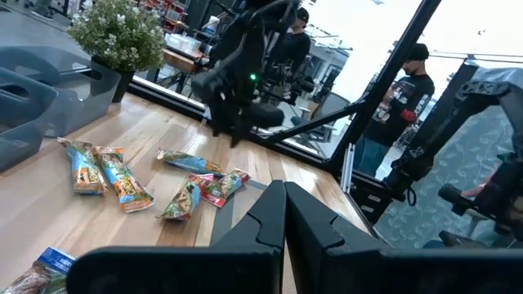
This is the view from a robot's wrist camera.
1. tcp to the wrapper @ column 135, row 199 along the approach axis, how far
19.5 cm or so.
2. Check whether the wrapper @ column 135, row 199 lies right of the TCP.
No
